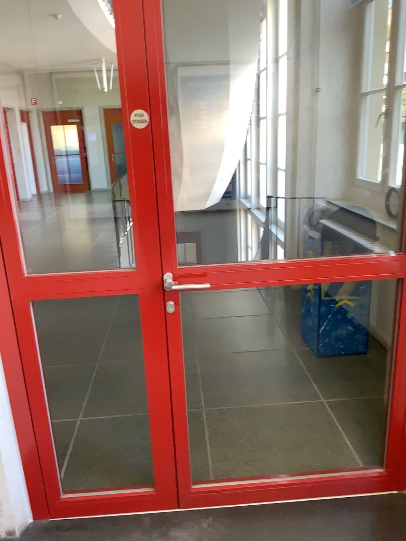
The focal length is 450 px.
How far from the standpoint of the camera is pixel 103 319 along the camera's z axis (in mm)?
4066

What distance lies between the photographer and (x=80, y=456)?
90.6 inches

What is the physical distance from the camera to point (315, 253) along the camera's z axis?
3182 millimetres

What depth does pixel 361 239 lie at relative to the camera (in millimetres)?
2914

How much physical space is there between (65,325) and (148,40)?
9.68 ft

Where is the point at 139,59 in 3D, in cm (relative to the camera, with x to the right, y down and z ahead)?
(-20, -66, 144)

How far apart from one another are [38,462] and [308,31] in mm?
4300

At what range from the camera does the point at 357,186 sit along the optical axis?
3.55 metres

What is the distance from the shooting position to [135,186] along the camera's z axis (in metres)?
1.57

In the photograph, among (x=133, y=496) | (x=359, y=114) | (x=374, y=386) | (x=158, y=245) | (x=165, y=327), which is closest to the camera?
(x=158, y=245)

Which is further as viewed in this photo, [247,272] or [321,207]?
[321,207]

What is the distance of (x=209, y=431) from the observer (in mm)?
2463

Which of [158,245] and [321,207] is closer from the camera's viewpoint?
[158,245]

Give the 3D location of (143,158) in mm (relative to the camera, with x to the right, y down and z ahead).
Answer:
(-198, -361, 1530)

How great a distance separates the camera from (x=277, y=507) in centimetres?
192

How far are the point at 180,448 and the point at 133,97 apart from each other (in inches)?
54.5

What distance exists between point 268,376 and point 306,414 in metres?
0.47

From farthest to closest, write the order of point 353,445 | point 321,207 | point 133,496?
point 321,207 > point 353,445 > point 133,496

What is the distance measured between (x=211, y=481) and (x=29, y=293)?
1145mm

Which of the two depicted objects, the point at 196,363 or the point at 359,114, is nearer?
the point at 196,363

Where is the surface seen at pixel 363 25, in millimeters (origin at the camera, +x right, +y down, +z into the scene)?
(1216, -1801, 3383)

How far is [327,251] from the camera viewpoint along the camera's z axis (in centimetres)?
311

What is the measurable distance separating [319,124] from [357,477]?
3.53m
